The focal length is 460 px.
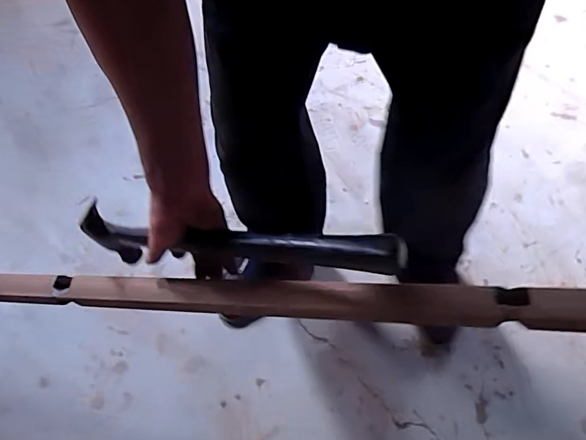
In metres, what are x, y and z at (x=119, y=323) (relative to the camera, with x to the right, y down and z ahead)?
(-0.374, 0.222, 0.972)

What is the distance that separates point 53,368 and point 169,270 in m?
0.31

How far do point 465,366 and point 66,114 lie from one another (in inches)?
48.57

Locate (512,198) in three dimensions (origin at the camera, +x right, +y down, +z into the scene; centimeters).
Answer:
(54.6, -5.4, 117.5)

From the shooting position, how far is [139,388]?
2.932ft

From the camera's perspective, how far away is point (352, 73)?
1.36 m

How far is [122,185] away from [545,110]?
1156mm

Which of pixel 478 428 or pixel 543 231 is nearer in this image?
pixel 478 428

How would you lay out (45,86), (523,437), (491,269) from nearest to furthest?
(523,437)
(491,269)
(45,86)

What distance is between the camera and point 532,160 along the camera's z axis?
123.0cm

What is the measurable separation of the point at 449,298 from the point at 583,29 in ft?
4.39

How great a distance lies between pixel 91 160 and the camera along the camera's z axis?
1.25 m

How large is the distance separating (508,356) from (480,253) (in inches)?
9.55

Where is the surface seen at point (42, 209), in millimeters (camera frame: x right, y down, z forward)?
(-642, -27, 1149)

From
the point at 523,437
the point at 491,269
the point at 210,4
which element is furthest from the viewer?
the point at 491,269

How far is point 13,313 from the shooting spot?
96.9 cm

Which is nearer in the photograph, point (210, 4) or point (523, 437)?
point (210, 4)

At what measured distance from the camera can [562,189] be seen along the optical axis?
118.8 cm

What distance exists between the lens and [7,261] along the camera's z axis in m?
1.04

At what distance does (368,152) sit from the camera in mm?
1220

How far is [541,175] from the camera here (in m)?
1.21

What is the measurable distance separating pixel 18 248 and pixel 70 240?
123mm

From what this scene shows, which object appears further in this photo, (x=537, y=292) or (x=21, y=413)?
(x=21, y=413)
